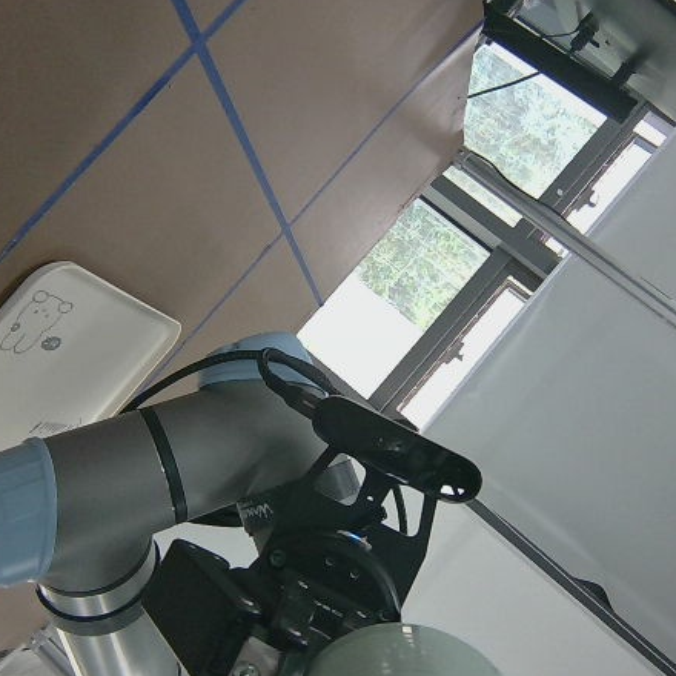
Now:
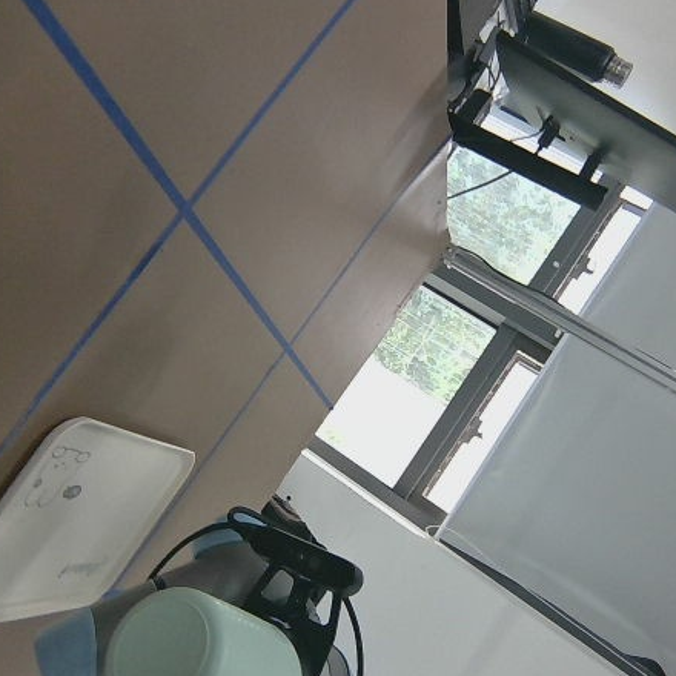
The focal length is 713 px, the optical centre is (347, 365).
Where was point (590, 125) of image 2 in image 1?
[633, 23]
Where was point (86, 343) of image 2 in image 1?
[79, 178]
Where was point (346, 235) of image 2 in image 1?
[361, 112]
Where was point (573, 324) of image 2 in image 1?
[578, 244]
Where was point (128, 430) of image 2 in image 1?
[115, 286]
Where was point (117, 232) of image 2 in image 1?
[122, 53]
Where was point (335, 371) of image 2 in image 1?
[331, 264]
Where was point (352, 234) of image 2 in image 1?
[367, 112]
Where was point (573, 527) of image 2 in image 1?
[541, 455]
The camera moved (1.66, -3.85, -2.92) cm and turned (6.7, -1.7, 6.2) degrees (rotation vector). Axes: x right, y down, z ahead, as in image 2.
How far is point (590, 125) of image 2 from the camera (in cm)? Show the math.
Match in image 1: (633, 23)
Lens distortion: small
Without the rotation = (633, 23) rotated by (-6.7, 1.7, -6.2) degrees = (610, 89)
Disparity in y = 89 - 125 = -36 px
Pixels from centre = 89 - 365 = -276 px
Depth = (focal length × move down - pixels from centre × move ahead) / disparity = (713 × (-3.85) - (-276) × (-2.92)) / (-36) = (-2745.05 - 805.92) / (-36) = -3550.97 / (-36) = 98.6 cm
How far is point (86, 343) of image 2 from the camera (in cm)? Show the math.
Match in image 1: (79, 178)
Lens distortion: small
Without the rotation = (79, 178) rotated by (-6.7, 1.7, -6.2) degrees = (95, 294)
Disparity in y = 294 - 343 = -49 px
Pixels from centre = 294 - 365 = -71 px
Depth = (focal length × move down - pixels from centre × move ahead) / disparity = (713 × (-3.85) - (-71) × (-2.92)) / (-49) = (-2745.05 - 207.32) / (-49) = -2952.37 / (-49) = 60.3 cm
